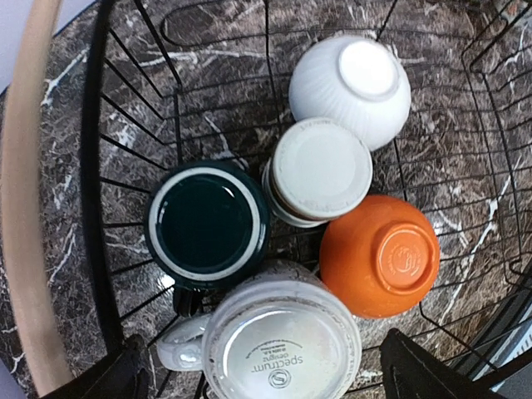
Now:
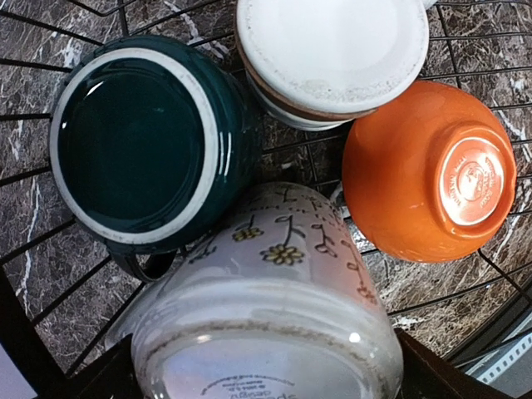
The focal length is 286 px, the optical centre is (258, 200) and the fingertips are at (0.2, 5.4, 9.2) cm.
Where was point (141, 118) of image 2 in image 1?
[214, 209]
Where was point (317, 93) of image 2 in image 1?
[310, 207]
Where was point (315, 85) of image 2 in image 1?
[310, 203]
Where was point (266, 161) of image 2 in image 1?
[268, 245]
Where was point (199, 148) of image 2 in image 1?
[249, 230]
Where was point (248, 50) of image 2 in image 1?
[278, 180]
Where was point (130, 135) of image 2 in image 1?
[206, 218]
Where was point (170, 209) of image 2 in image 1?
[226, 262]
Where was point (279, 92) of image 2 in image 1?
[291, 205]
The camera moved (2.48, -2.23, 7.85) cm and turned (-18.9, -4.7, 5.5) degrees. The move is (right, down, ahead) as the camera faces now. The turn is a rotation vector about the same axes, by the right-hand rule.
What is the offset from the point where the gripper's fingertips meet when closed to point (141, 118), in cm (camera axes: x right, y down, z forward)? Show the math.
Same point in image 1: (214, 209)
Lens distortion: too large to triangulate
Estimated depth ≈ 8.7 cm
Right of the camera ≈ -3.9 cm
Down from the camera ≈ -2.7 cm
Offset = (right, down, depth) − fingertips = (-3.9, -2.7, 8.7) − (0.2, 5.4, 9.2) = (-4.1, -8.1, -0.5) cm
Between the fingers? no
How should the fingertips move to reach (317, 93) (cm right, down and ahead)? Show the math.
Same point in image 1: (310, 207)
Lens distortion: too large to triangulate
Estimated depth ≈ 8.0 cm
Right of the camera ≈ 1.7 cm
Down from the camera ≈ -3.2 cm
Offset = (right, down, depth) − fingertips = (1.7, -3.2, 8.0) − (0.2, 5.4, 9.2) = (1.5, -8.6, -1.2) cm
Between the fingers? no
